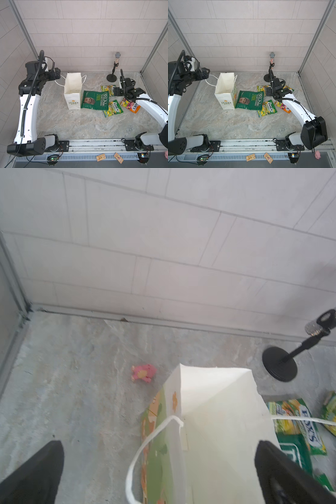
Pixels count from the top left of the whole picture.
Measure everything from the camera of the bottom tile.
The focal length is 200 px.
The Euclidean distance from the gripper fingertips to the pink pig toy seen at (x=144, y=373) is 41.9 cm.
